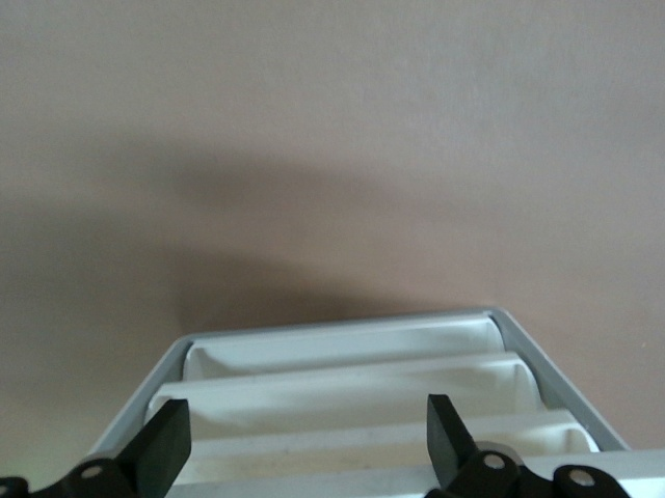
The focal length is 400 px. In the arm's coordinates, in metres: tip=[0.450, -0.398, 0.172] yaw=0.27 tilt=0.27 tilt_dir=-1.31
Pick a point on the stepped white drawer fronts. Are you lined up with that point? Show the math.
Stepped white drawer fronts: at (344, 399)
Spot straight below the gripper: (323, 253)
Error right in the image: about 0.015 m
Error up in the image: about -0.073 m
Image right, in the arm's axes = (cos(yaw), sin(yaw)) = (cos(0.27), sin(0.27)) = (0.964, 0.267)
Image up, in the arm's axes = (-sin(yaw), cos(yaw)) = (-0.267, 0.964)
Move = error right * image right + error up * image up = 0.015 * (0.964, 0.267) + (-0.073) * (-0.267, 0.964) = (0.034, -0.066) m
New position = tip + move = (0.450, -0.398) + (0.034, -0.066) = (0.484, -0.464) m
Length of the move = sqrt(0.034^2 + (-0.066)^2) = 0.074 m
Lined up (within 0.02 m)? 0.074 >= 0.02, so no
